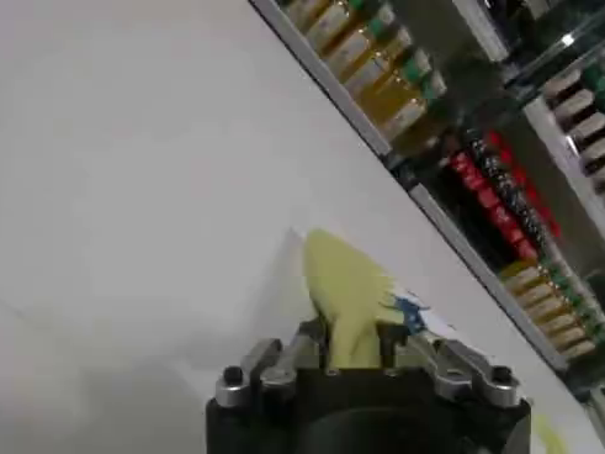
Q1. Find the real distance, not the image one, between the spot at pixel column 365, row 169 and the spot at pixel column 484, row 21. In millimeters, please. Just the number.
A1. 676

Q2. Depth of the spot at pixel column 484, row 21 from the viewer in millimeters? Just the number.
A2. 910

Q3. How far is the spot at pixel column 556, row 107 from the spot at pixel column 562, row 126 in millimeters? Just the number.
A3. 57

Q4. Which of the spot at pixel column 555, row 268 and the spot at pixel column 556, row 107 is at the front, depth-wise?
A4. spot at pixel column 556, row 107

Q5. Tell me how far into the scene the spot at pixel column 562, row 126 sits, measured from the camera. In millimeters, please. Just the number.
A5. 1038

